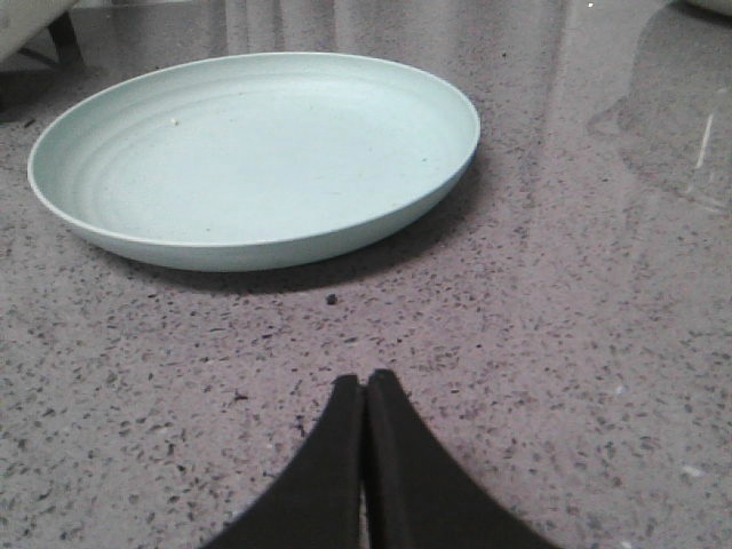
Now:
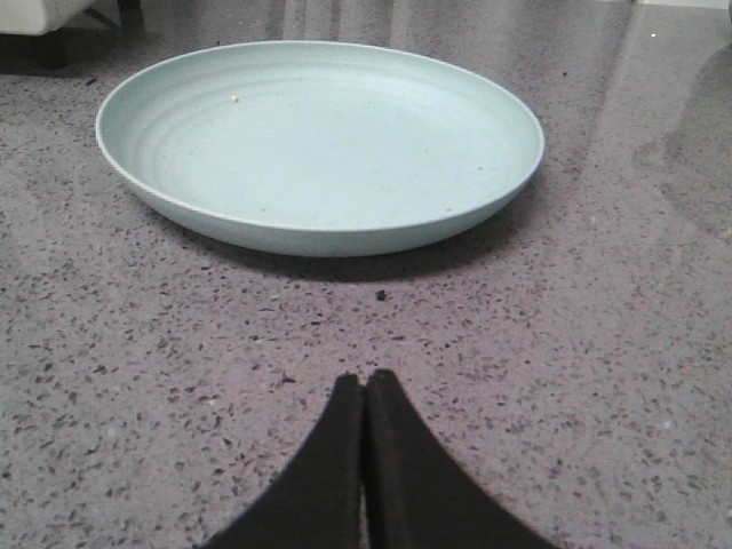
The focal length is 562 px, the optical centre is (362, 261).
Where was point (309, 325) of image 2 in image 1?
[260, 339]
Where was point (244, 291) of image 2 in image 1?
[192, 313]
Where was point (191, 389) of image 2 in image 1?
[142, 420]
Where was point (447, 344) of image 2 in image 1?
[399, 339]
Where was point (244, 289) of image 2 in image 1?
[192, 312]
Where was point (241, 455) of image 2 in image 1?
[196, 480]
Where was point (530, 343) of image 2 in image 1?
[480, 327]
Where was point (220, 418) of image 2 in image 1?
[173, 445]
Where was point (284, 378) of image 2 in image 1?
[236, 396]
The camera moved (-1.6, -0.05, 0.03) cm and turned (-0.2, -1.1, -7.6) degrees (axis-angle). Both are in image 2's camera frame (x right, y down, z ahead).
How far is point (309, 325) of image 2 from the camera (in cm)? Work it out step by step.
Match in image 1: (260, 339)
Lens distortion: small
Corrected for the turn = (260, 339) rotated by (0.2, 1.1, 7.6) degrees = (262, 323)
Shift in x = 262 - 309 = -47 px
Pixels from centre = 262 - 362 = -100 px
Depth = (focal length · move right - pixels from centre · move ahead) / shift = (562 · (-1.6) - (-100) · 0.03) / (-47) = (-899.2 - (-3)) / (-47) = -896.2 / (-47) = 19.1 cm
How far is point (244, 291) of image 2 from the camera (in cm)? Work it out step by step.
Match in image 1: (192, 313)
Lens distortion: small
Corrected for the turn = (192, 313) rotated by (0.2, 1.1, 7.6) degrees = (199, 289)
Shift in x = 199 - 244 = -45 px
Pixels from centre = 199 - 362 = -163 px
Depth = (focal length · move right - pixels from centre · move ahead) / shift = (562 · (-1.6) - (-163) · 0.03) / (-45) = (-899.2 - (-4.89)) / (-45) = -894.31 / (-45) = 19.9 cm
